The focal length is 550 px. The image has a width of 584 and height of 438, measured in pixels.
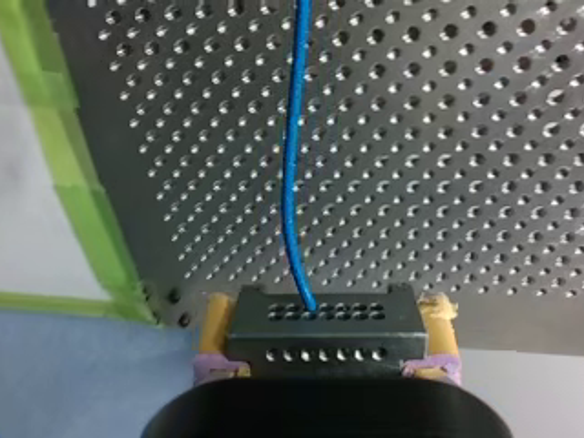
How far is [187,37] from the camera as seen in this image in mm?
341

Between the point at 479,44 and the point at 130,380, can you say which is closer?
the point at 479,44

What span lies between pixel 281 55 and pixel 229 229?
0.149 meters

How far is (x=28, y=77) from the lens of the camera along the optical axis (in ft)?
1.264

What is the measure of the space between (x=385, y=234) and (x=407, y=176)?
0.054 metres

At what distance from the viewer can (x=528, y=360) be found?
43.1 centimetres

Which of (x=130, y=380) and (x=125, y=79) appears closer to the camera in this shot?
(x=125, y=79)

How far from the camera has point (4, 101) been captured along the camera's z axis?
403 millimetres

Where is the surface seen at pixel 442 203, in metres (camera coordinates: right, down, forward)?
(0.101, -0.010, 0.366)

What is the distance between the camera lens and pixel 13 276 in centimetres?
52.3

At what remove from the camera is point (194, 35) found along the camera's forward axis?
0.338 meters

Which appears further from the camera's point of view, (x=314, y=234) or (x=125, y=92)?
(x=314, y=234)

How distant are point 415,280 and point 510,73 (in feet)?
0.553

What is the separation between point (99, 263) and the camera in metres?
0.483

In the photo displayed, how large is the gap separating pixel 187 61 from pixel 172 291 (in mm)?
213

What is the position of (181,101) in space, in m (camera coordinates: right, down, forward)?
(-0.072, -0.077, 0.369)

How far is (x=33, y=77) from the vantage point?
384 mm

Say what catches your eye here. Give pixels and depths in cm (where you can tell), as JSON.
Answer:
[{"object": "table", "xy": [499, 137], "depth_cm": 32.9}, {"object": "black connector", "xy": [325, 333]}, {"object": "blue cable", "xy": [292, 165]}]
